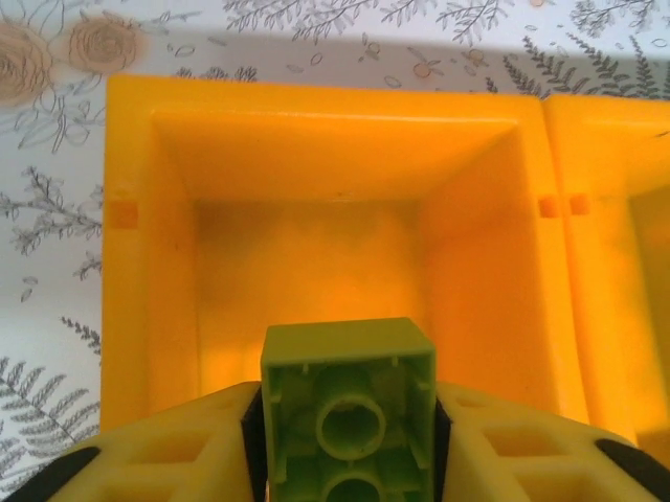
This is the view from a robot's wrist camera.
> For this image, determine the depth of the lime green brick at pixel (349,409). Measure in inches. Round it.
3
> Depth reading at pixel (615,349) (inches)? Round it.
4
> Tell me the distance from the camera to pixel (510,421). Measure in inches. Round it.
3
> Can you see whether pixel (369,481) or pixel (554,218) is farther from the camera?
pixel (554,218)
